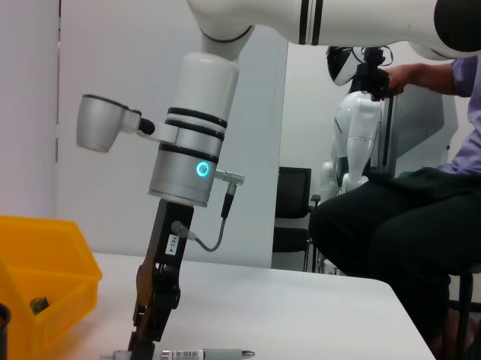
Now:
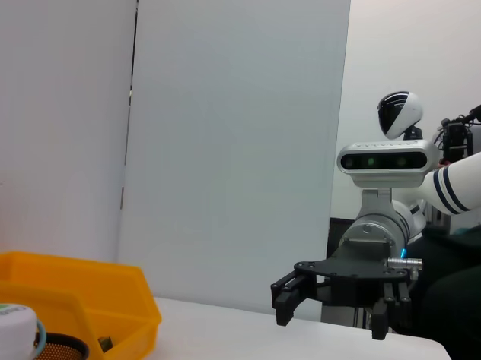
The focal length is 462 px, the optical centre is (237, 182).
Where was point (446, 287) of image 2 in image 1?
[392, 228]
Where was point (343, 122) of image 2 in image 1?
[292, 70]
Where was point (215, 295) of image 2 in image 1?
hidden
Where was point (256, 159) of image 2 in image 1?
hidden
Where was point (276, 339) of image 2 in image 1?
[227, 288]
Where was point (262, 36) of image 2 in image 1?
out of view
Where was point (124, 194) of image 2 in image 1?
[58, 146]
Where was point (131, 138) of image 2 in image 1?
[62, 83]
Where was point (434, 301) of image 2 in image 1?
[380, 243]
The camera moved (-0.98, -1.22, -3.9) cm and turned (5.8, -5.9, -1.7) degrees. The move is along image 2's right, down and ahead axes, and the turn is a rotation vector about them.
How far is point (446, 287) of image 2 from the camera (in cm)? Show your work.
Match in image 1: (392, 228)
Lens distortion: small
Corrected for the turn = (392, 228) rotated by (-5.8, 5.9, 1.7) degrees = (448, 284)
Disparity in y = 284 − 287 = -3 px, too small to triangulate
Depth ≈ 100.0 cm
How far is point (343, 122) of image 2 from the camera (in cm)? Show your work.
Match in image 1: (292, 70)
Lens distortion: small
Corrected for the turn = (292, 70) rotated by (-5.8, 5.9, 1.7) degrees = (342, 119)
Disparity in y = 119 − 122 = -3 px, too small to triangulate
Depth ≈ 276.9 cm
